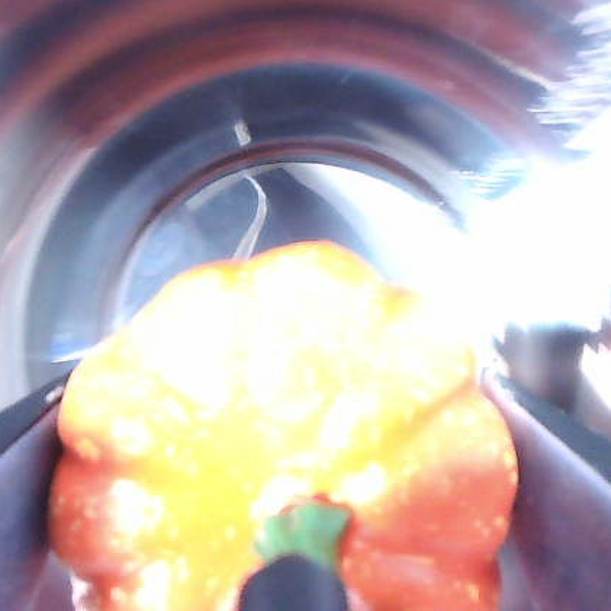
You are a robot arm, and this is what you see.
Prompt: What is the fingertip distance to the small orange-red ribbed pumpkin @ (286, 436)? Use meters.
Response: about 0.034 meters

